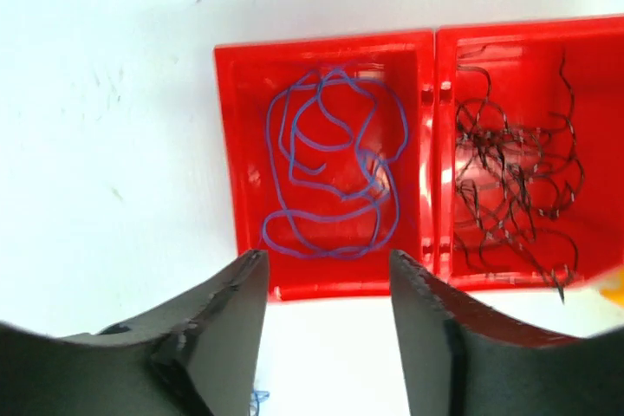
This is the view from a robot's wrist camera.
Q: tool tip to the red tray at 611,47, distance please
Round it. Say it as you would aloud.
A: Twenty centimetres.
